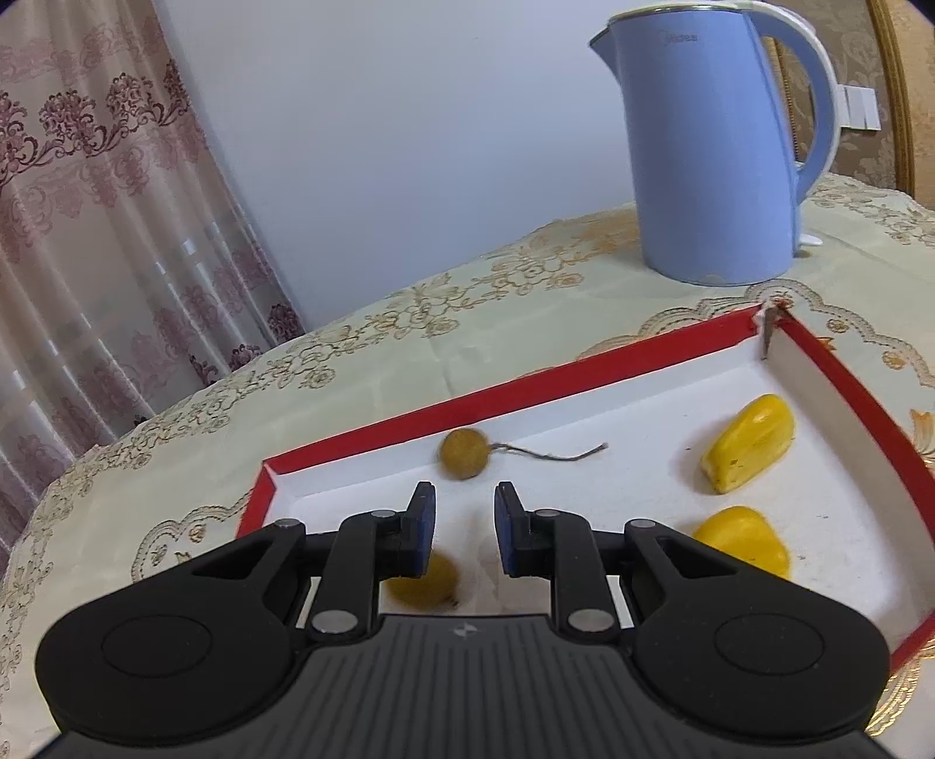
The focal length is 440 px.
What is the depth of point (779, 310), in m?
0.193
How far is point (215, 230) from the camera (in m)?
0.973
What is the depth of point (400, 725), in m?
0.041
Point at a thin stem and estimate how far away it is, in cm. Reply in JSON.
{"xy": [495, 446], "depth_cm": 23.3}
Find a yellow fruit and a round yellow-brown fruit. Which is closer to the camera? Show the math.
Yellow fruit: pixel (758, 436), depth: about 15.1 cm
Round yellow-brown fruit: pixel (466, 449), depth: about 21.5 cm
Compare the depths: 15.1 < 21.5
Answer: yellow fruit
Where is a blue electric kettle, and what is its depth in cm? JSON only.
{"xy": [719, 185], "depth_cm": 25.9}
